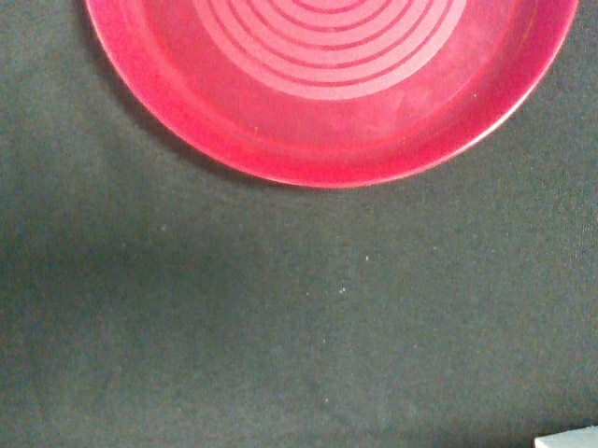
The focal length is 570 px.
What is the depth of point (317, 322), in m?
0.231
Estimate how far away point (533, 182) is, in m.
0.228
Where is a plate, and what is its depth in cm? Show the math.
Position in the image: (327, 103)
Opposite edges: (134, 93), (529, 93)
Apparent size = 529 - 134 = 395 px
Actual size ~ 14.6 cm
Depth = focal length * actual size / apparent size = 570 * 14.6 / 395 = 21.1 cm
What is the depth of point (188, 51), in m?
0.225
